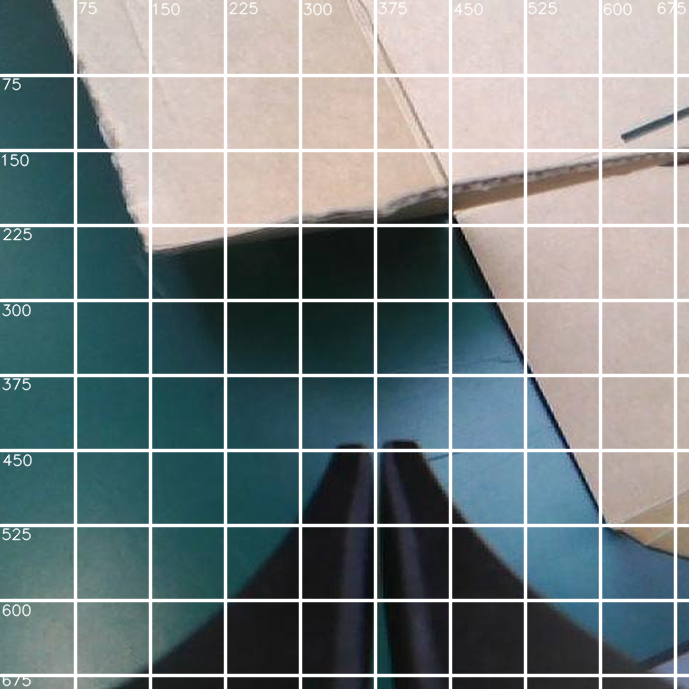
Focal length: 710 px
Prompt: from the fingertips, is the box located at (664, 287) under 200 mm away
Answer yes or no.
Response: yes

